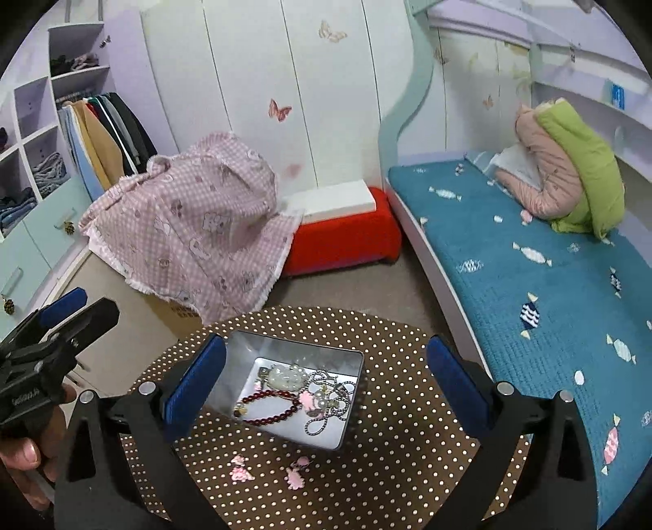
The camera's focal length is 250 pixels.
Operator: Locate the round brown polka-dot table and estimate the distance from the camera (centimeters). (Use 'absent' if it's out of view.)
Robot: (399, 440), 19.7 cm
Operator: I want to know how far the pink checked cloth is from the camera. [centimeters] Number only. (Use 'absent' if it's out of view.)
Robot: 74.5
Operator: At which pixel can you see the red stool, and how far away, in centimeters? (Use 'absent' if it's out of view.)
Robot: (342, 232), 121.2 cm
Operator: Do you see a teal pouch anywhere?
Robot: No
